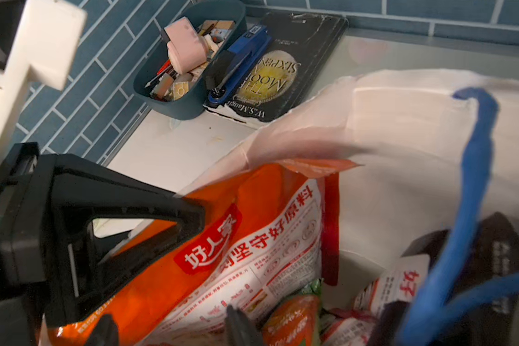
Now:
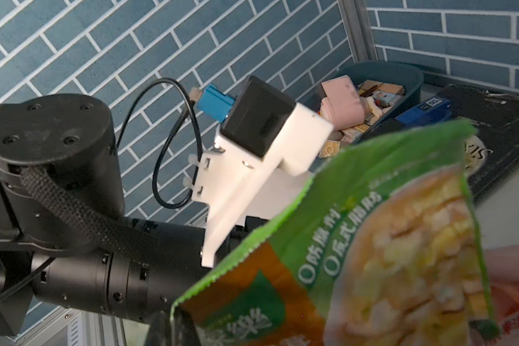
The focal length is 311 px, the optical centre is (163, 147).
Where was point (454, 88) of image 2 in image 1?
[270, 15]
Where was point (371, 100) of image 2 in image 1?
[209, 38]
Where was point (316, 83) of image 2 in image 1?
[162, 30]
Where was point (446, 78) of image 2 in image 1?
[264, 8]
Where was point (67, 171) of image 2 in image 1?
moved
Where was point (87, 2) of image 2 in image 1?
out of view
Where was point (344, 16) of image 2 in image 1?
out of view
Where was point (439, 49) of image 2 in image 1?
out of view
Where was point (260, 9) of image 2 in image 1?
out of view
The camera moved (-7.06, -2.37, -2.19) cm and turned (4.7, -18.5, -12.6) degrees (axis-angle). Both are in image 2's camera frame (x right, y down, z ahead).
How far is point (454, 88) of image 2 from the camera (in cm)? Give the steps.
Same point in image 1: (270, 15)
Lens distortion: small, but non-square pixels can throw off triangulation
Depth by eye ≈ 52.5 cm
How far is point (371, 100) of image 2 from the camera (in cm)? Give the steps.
Same point in image 1: (209, 38)
Lens distortion: small, but non-square pixels can throw off triangulation
Depth by eye ≈ 54.5 cm
